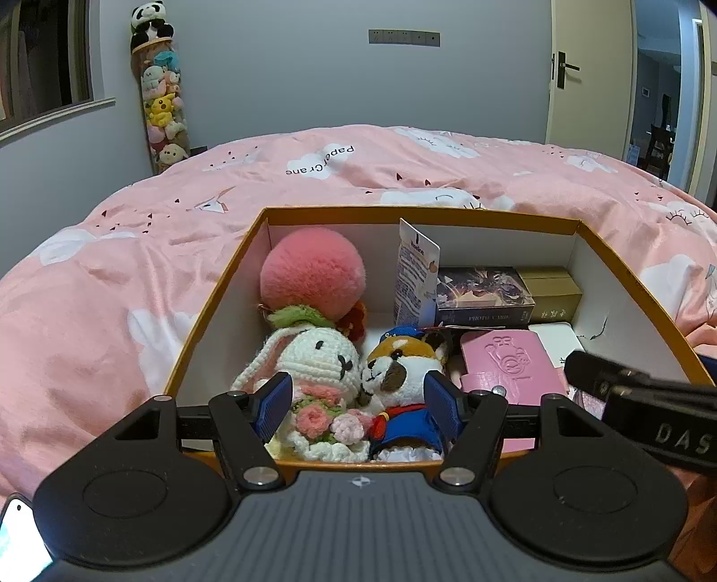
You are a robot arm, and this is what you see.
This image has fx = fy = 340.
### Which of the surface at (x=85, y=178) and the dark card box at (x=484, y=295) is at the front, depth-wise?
The dark card box at (x=484, y=295).

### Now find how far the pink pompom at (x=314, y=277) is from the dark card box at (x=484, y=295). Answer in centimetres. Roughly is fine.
About 14 cm.

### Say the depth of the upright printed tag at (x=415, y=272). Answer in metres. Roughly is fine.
About 0.25 m.

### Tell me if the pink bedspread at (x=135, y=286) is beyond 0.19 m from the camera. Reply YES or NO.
YES.

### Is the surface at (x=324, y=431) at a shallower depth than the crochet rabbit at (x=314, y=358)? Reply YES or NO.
YES.

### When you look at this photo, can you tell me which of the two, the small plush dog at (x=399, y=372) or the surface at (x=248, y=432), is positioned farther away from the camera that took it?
The small plush dog at (x=399, y=372).

